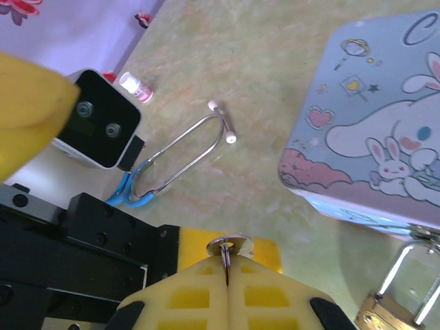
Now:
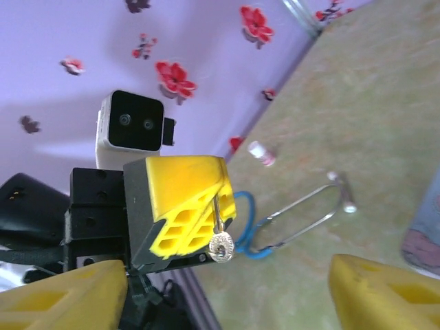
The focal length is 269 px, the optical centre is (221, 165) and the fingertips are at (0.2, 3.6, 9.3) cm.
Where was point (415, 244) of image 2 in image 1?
[291, 163]
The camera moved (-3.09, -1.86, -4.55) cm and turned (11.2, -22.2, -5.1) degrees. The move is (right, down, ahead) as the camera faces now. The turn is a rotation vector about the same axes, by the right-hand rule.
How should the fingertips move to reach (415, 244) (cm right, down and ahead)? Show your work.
Same point in image 1: (291, 163)
Lens distortion: small
Corrected for the turn = (291, 163) rotated by (-11.2, 22.2, 5.1) degrees = (423, 235)
Parallax in y = 235 - 244 = -9 px, too small to triangulate
Depth by eye ≈ 18.4 cm
Right of the camera ≈ 13.5 cm
Down from the camera ≈ 5.5 cm
From the fingertips = (right, down, depth) - fingertips = (13.5, 5.5, 18.4) - (0.2, 3.6, 9.3) = (13.3, 1.9, 9.1) cm
Between the fingers? no
